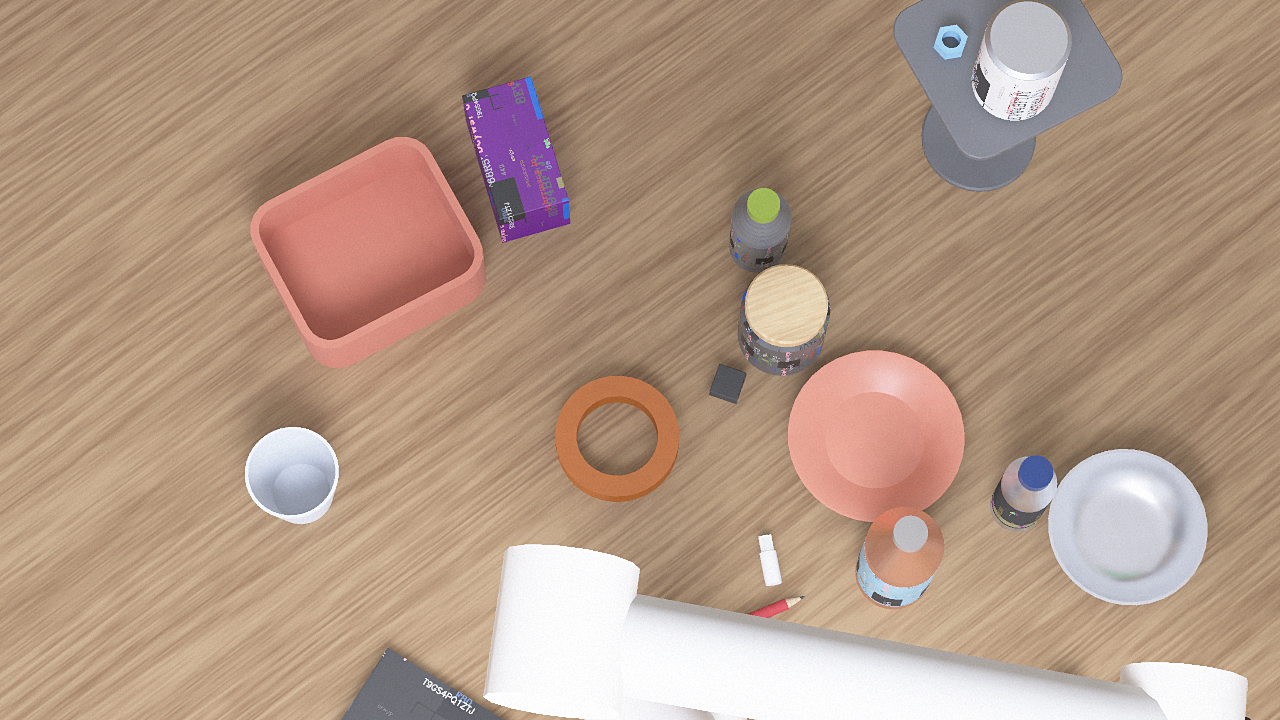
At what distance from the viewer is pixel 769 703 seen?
2.086 m

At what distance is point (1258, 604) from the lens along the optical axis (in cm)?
274.0

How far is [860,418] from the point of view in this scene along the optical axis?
2781mm

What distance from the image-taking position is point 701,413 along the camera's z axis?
9.138ft

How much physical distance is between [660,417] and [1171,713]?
717 millimetres

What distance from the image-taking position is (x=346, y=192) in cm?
282.8

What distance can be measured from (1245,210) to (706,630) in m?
0.994

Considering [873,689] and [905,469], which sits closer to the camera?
[873,689]

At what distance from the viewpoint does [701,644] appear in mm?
2063

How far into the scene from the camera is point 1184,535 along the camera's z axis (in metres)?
2.740

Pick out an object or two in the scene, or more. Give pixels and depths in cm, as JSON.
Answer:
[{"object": "can", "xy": [1021, 59], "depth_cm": 251.6}, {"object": "nut", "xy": [955, 34], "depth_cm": 263.0}]

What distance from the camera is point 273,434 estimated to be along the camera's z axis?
105.97 inches

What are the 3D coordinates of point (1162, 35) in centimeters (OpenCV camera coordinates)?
(50.9, -31.6, 288.6)

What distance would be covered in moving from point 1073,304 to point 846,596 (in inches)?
14.08

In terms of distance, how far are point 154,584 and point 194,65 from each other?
0.511 metres

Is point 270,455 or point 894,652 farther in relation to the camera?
point 270,455

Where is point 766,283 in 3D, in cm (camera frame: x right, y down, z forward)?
(11.5, -7.0, 270.5)
